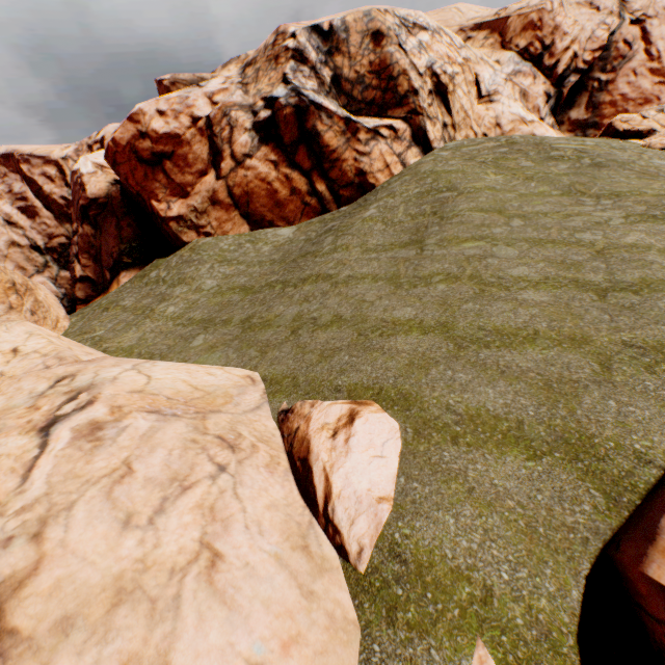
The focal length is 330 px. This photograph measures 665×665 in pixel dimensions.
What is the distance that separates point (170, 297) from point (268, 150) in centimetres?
1334

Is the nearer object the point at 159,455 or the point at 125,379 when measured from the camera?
the point at 159,455

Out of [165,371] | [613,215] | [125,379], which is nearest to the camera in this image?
[125,379]

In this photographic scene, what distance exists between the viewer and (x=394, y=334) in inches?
397

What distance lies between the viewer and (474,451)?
20.2 ft

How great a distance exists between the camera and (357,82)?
26.0 m

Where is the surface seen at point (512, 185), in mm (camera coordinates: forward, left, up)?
(18422, -9988, 8146)

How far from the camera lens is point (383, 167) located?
84.7 ft

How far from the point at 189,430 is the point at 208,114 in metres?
26.8

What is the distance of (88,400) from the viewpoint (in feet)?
25.8

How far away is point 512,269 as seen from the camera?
11414 mm

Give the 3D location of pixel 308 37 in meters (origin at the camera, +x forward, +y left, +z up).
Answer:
(25.44, 1.87, 22.54)

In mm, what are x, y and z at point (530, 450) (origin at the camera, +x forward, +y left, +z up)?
(5984, -3563, -2123)

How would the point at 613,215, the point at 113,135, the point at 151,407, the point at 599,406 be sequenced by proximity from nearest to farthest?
the point at 599,406 < the point at 151,407 < the point at 613,215 < the point at 113,135

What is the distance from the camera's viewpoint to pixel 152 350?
16.1 meters

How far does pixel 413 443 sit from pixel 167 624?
4677 millimetres

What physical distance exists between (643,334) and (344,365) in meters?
7.06

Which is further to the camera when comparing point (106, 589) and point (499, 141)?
point (499, 141)

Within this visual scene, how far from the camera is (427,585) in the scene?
15.1 feet

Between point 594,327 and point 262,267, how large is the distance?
17439 millimetres

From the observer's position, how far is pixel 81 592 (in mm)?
4547

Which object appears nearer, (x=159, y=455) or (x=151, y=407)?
(x=159, y=455)

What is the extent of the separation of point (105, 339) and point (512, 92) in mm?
44627
